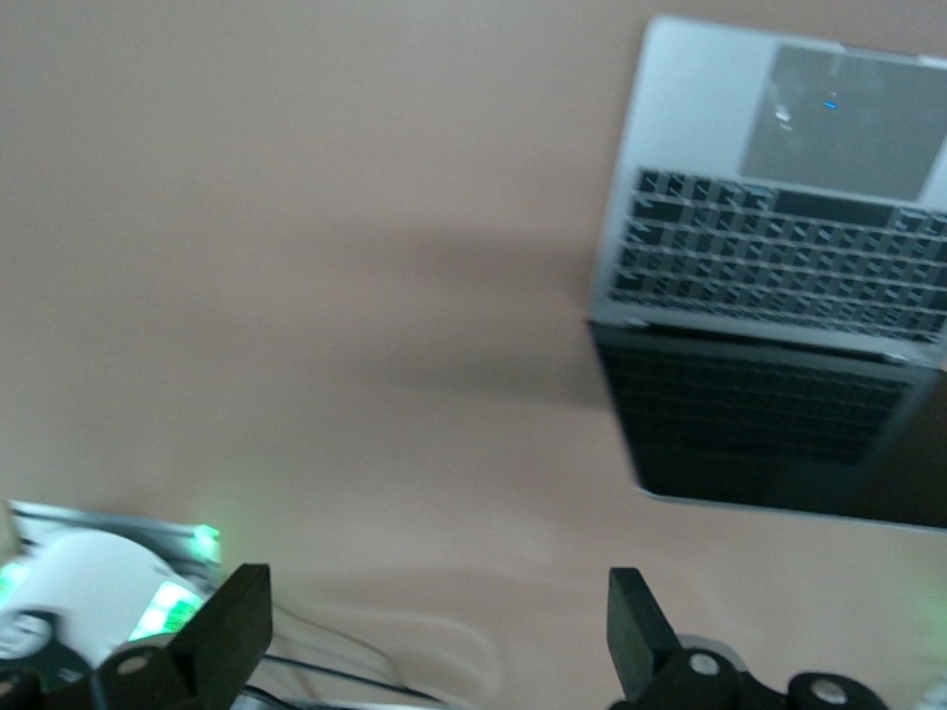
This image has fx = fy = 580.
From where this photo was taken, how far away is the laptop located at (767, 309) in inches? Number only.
17.6

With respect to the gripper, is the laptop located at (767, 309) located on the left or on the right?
right

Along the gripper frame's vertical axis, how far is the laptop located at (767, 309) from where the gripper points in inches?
up 3.1

